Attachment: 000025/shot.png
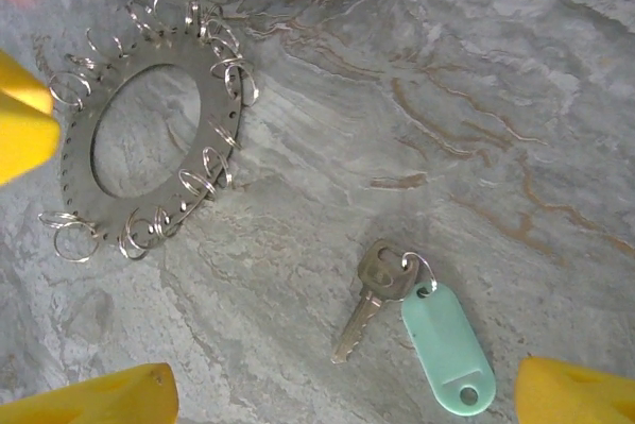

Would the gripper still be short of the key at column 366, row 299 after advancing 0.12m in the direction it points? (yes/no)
No.
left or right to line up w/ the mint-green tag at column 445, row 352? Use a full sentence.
From the hand's current position, the mint-green tag at column 445, row 352 is to the right.
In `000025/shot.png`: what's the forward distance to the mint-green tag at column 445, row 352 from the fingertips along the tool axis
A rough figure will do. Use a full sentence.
Only counting the approach direction, the mint-green tag at column 445, row 352 is forward of the fingertip plane by 0.05m.
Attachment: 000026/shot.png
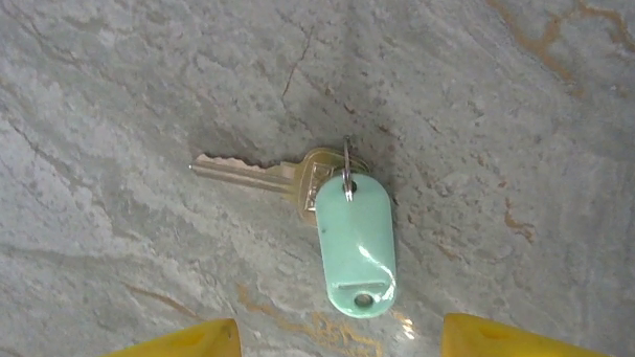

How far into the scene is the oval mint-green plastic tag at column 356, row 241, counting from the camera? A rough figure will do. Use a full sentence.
The scene depth at the oval mint-green plastic tag at column 356, row 241 is 0.12m.
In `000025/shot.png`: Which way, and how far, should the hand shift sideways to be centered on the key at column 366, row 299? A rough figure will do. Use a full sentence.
Lining my fingers up with the key at column 366, row 299 takes a sideways move of 0.01m to the right.
